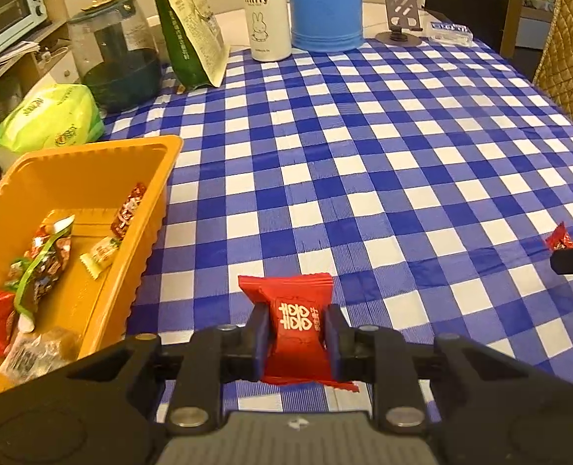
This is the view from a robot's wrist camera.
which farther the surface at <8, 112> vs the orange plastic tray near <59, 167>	The surface at <8, 112>.
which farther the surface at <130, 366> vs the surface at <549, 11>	The surface at <549, 11>.
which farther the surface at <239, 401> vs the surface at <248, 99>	The surface at <248, 99>.
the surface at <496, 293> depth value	24.9 centimetres.
